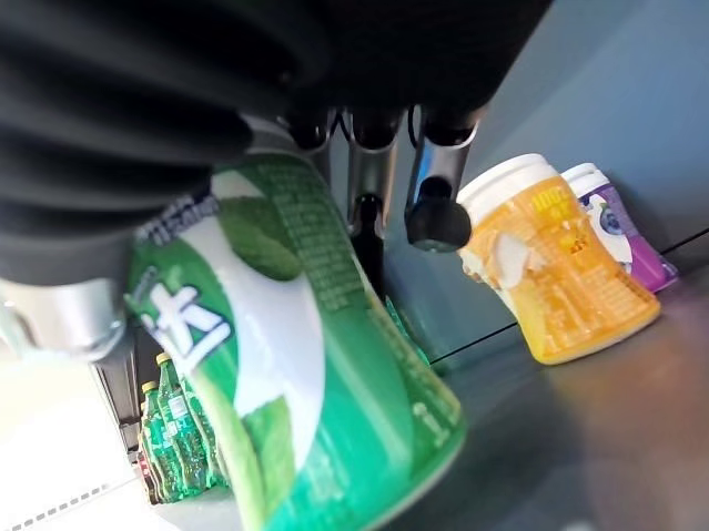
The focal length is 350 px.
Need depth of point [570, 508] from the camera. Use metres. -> From where the picture was taken, point [570, 508] is about 0.056m away.
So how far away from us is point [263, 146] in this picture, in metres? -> The depth of point [263, 146] is 0.068m.
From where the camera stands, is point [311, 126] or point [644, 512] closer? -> Of point [644, 512] and point [311, 126], the one nearer the lens is point [644, 512].
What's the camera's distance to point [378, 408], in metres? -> In this image, the depth of point [378, 408] is roughly 0.059m.
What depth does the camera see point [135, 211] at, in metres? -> The distance from the camera to point [135, 211] comes out to 0.058m.
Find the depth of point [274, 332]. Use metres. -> The estimated depth of point [274, 332] from the camera is 0.059m.
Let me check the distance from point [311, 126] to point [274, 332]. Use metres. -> The vector from point [311, 126] to point [274, 332] has a length of 0.070m.
